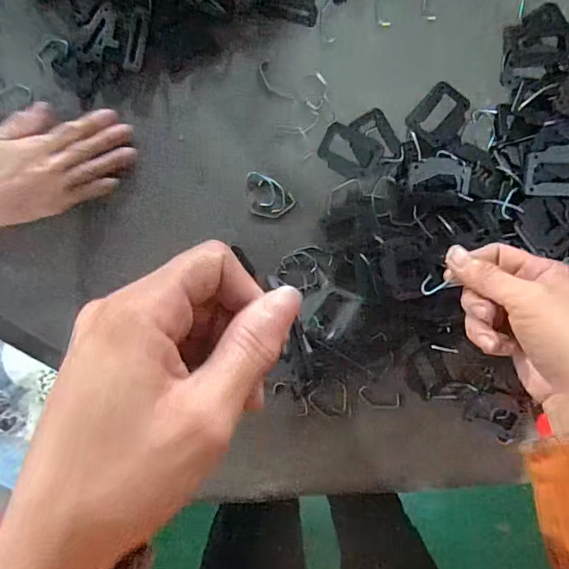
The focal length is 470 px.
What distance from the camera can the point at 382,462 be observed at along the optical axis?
1.429 feet

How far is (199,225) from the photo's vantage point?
0.427 meters

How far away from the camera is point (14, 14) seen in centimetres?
43.2

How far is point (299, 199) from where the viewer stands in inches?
16.63

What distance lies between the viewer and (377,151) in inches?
16.27

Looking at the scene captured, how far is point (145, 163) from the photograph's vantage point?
0.429m

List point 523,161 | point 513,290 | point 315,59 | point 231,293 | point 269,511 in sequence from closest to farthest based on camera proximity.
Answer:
point 231,293 < point 513,290 < point 523,161 < point 315,59 < point 269,511

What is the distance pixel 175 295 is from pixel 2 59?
417 mm

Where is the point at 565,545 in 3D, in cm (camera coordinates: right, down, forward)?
(14.9, 13.8, 25.0)

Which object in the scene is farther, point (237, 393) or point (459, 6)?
point (459, 6)

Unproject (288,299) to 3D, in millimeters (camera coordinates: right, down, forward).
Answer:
(2, 5, 167)

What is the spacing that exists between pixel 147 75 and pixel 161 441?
37.8cm

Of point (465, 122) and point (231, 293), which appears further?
point (465, 122)

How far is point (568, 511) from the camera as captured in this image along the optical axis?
0.251 m

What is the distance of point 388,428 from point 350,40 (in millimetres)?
347

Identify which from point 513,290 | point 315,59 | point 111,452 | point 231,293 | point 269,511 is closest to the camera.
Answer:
point 111,452

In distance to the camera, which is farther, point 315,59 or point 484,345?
point 315,59

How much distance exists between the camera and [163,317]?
149 millimetres

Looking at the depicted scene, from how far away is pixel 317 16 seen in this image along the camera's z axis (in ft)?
1.353

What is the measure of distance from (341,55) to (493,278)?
250mm

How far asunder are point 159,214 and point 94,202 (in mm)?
58

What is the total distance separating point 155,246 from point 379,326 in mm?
214

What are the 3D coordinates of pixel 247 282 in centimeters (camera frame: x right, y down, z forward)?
(-1.3, -0.1, 17.2)
